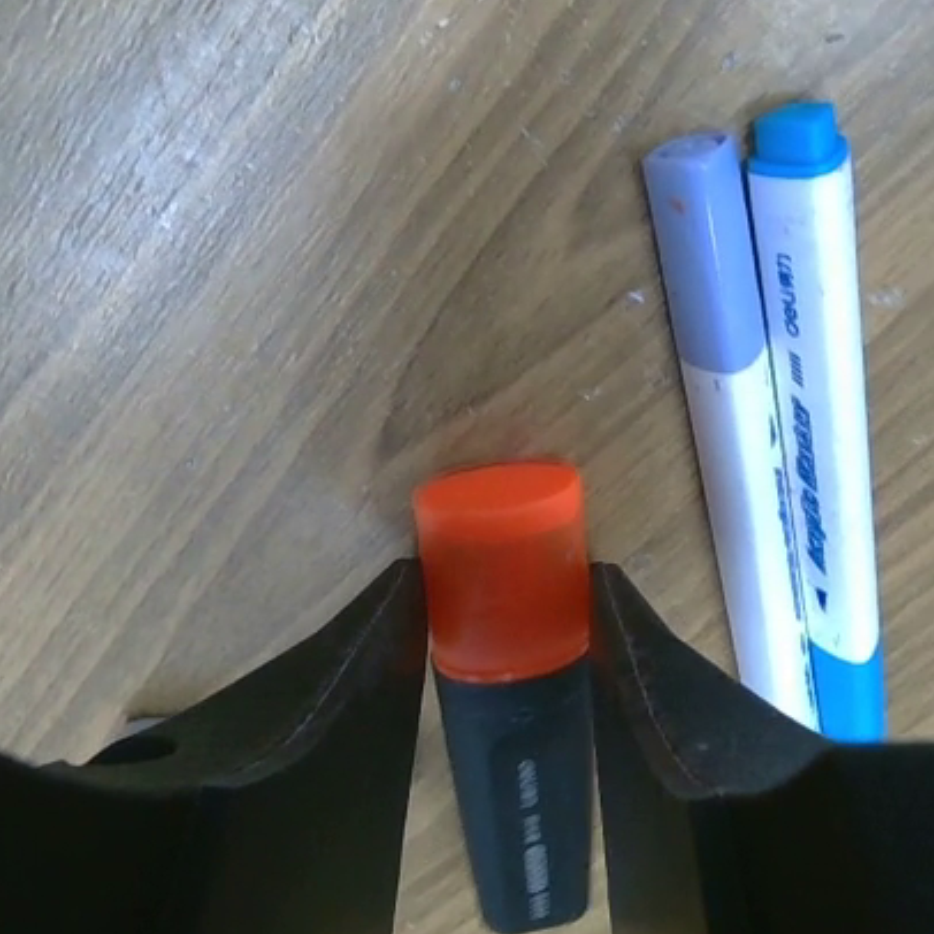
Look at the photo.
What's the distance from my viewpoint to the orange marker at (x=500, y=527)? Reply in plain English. Measured from the camera, the orange marker is 0.131 m away.
